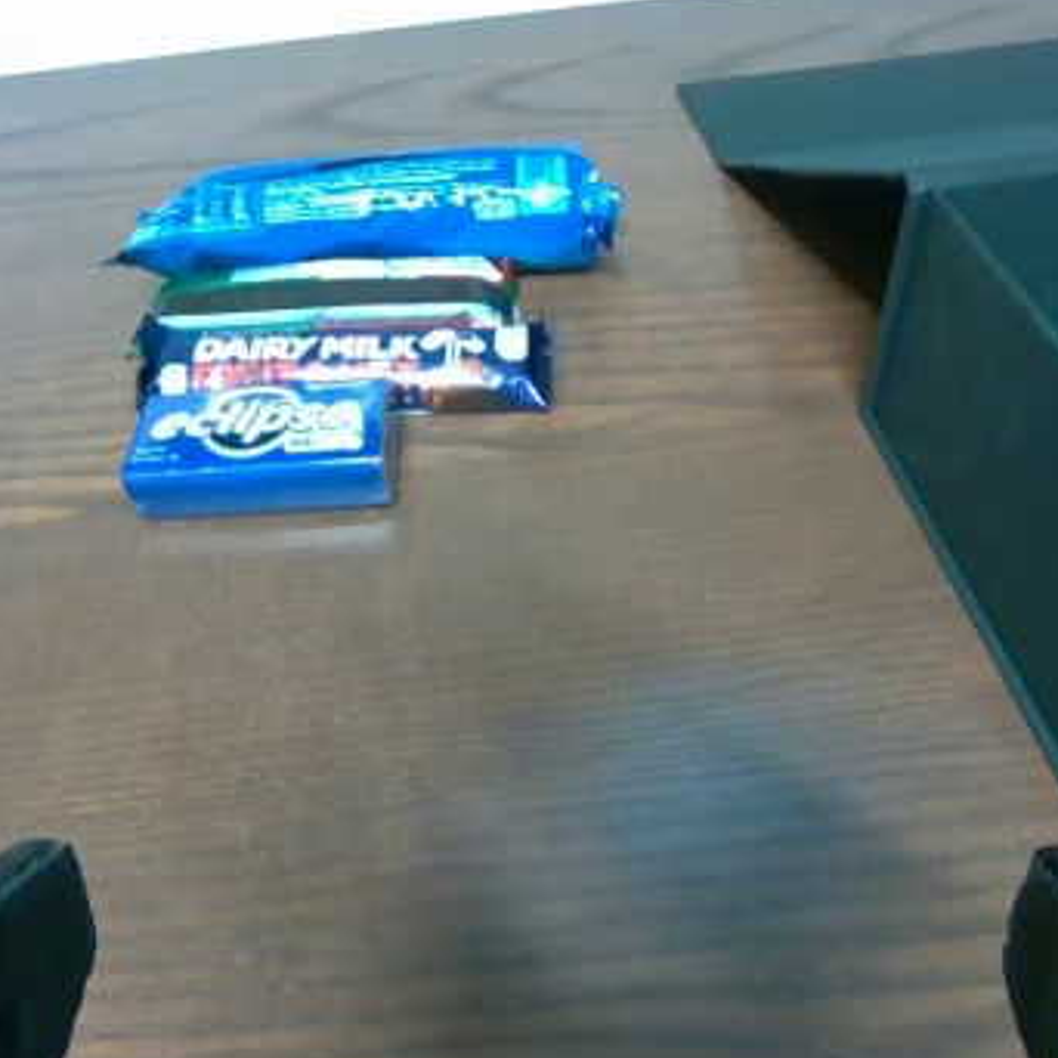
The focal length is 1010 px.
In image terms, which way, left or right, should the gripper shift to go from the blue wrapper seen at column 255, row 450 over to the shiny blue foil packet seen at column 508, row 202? right
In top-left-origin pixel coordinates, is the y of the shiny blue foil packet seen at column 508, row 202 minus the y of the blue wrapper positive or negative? negative
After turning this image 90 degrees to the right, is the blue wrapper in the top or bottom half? top
